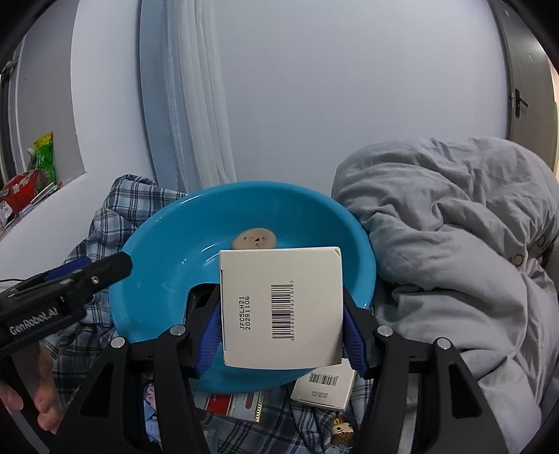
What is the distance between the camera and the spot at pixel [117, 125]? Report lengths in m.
0.510 metres
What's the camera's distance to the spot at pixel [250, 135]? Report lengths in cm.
120.5 centimetres
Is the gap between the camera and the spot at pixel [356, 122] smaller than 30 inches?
no
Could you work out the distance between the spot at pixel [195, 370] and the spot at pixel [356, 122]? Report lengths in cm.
130.6 centimetres
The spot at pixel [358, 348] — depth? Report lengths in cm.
7.0 centimetres
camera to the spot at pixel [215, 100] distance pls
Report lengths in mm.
764 millimetres
